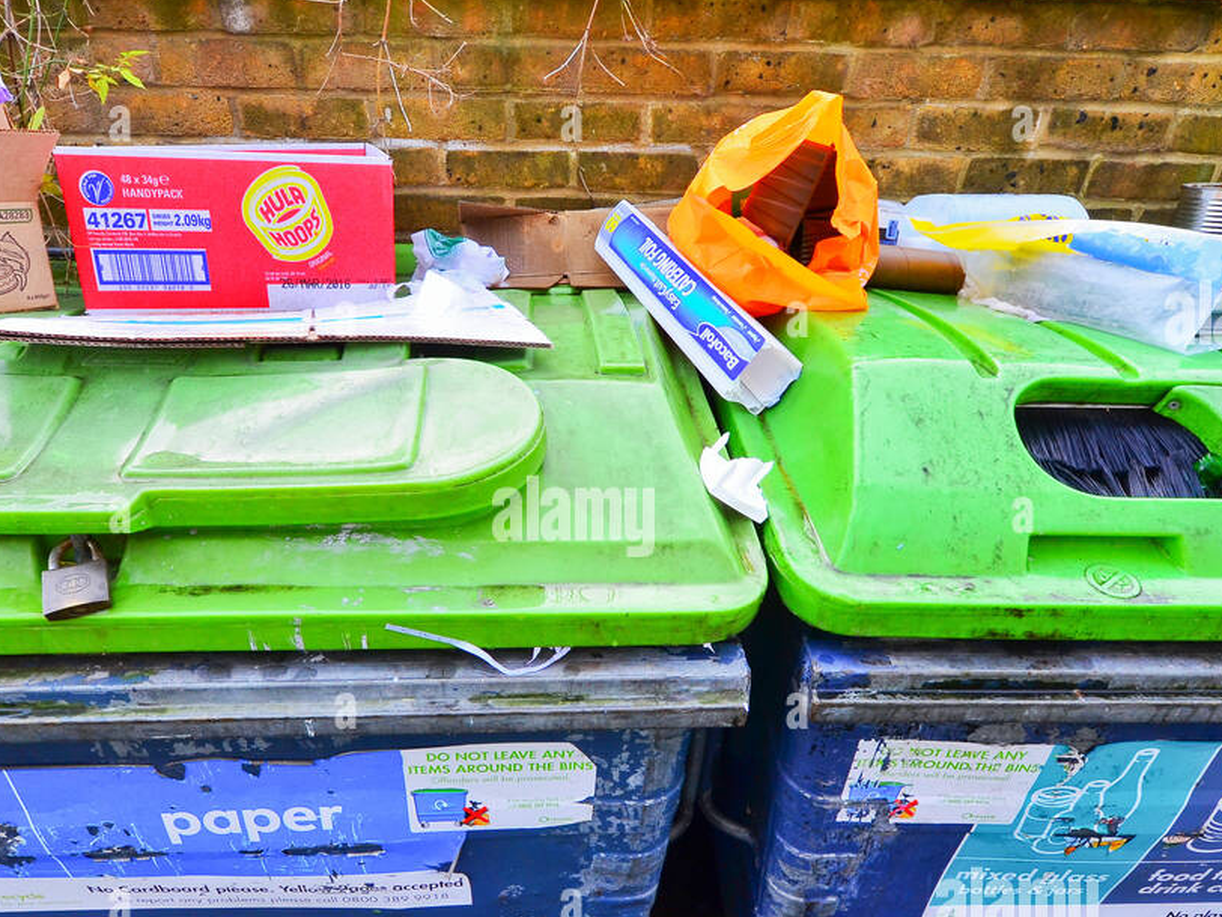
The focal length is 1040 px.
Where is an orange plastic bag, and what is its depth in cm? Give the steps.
Position in the image: (756, 252)
Edge pixels: (769, 312), (799, 101)
Size in pixels = √((799 − 769)² + (312 − 101)²) = 213 px
Actual size ≈ 28.2 cm
Depth = focal length × actual size / size in pixels = 1040 × 28.2 / 213 = 137.7 cm
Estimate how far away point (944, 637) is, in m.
1.075
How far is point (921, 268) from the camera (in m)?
1.452
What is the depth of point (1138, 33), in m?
1.731
